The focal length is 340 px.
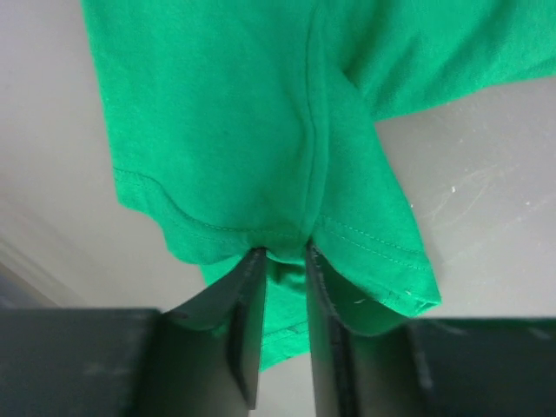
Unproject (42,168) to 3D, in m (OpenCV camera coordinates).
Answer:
(-0.136, -0.023, 0.189)

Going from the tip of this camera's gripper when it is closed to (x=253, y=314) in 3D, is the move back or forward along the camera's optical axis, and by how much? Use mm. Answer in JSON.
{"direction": "back", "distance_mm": 66}

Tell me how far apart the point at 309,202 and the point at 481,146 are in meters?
0.07

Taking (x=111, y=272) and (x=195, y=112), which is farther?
(x=111, y=272)

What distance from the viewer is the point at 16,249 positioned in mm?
228

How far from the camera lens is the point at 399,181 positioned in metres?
0.15

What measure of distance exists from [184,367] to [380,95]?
0.368 ft

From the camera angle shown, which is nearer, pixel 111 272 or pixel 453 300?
pixel 453 300

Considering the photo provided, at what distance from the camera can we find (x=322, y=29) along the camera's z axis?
0.12 meters

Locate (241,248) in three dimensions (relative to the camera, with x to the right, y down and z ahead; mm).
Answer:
(-18, 18, 154)

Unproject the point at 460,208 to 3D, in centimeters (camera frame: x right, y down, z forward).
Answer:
(7.8, 0.0, 14.7)

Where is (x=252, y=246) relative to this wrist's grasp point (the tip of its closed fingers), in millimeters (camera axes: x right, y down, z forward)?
(-14, -3, 3)

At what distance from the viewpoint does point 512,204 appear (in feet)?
0.46

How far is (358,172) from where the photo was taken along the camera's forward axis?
135 mm

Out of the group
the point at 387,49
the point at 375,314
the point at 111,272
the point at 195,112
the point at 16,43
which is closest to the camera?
the point at 375,314

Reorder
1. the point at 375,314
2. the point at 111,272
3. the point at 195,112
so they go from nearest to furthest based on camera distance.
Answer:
the point at 375,314, the point at 195,112, the point at 111,272

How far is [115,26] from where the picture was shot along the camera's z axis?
5.21 inches

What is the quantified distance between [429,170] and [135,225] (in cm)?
15.6

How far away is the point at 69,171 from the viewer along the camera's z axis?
18.6 cm

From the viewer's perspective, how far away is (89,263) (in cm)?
21.7

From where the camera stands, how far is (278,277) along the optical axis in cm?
16.9

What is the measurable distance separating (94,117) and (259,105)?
3.63 inches

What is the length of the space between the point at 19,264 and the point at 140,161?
0.505ft

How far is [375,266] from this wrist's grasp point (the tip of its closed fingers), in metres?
0.04

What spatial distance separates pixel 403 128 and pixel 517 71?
1.60 inches

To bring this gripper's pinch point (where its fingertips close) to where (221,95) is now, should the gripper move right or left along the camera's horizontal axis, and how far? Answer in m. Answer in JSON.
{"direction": "left", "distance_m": 0.024}

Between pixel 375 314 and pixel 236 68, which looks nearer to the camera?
pixel 375 314
